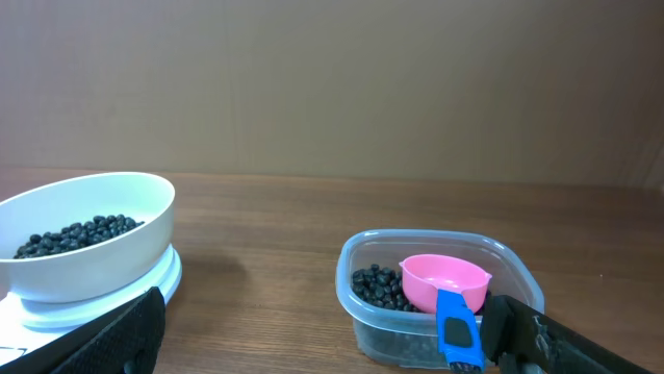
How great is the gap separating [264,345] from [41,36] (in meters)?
0.65

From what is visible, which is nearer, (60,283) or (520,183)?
(60,283)

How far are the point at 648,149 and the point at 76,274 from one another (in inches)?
32.18

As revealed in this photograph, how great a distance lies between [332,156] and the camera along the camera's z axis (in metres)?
0.62

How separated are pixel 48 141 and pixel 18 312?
499mm

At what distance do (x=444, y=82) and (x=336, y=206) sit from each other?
269 millimetres

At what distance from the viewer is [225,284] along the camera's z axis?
0.37 meters

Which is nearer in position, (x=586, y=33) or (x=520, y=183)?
(x=586, y=33)

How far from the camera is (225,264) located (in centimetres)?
40.1

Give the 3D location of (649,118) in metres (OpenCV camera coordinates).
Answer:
(0.521, -0.113, 0.554)

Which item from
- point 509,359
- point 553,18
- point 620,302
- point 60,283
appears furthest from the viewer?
point 553,18

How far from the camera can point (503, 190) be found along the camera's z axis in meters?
0.59

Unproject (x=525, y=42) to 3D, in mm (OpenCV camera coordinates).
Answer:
(297, -223, 517)

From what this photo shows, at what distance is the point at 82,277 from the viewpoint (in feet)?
0.88

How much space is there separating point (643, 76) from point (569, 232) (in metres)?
0.29

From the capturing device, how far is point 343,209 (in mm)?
521

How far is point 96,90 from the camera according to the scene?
59.9cm

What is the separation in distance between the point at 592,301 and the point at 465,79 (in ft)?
1.17

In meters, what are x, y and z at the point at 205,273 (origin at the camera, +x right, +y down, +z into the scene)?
(-0.146, 0.100, 0.387)

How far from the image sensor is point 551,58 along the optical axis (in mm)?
525

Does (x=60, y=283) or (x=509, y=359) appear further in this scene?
(x=60, y=283)

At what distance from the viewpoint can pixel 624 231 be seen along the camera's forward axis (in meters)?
0.47

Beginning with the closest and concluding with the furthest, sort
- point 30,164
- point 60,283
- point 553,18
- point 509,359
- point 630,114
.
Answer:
point 509,359, point 60,283, point 553,18, point 630,114, point 30,164
